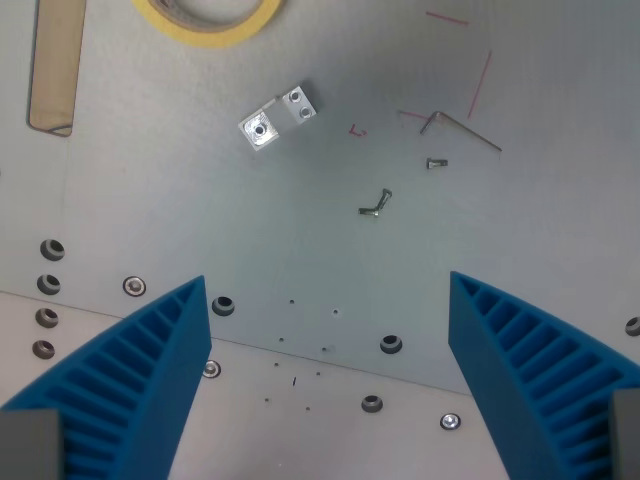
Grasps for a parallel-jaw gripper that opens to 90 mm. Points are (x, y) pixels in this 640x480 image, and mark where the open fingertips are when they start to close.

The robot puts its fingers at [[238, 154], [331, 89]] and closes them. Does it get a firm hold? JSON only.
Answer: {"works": true}

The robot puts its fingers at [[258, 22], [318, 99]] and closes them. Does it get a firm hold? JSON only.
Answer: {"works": false, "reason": "finger_hits_object"}

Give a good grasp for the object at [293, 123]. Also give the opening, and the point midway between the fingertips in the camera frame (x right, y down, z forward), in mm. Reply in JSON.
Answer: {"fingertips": [[260, 86], [296, 142]], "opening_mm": 45, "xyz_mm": [-29, -95, 418]}

